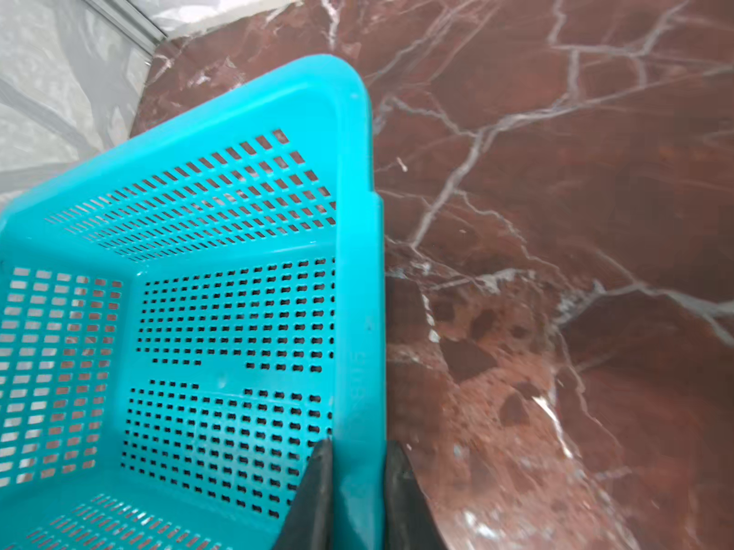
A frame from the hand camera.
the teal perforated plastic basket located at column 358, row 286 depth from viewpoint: 3.8 inches
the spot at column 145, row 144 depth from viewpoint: 6.1 inches
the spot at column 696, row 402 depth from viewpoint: 5.5 inches
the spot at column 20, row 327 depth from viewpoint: 8.6 inches
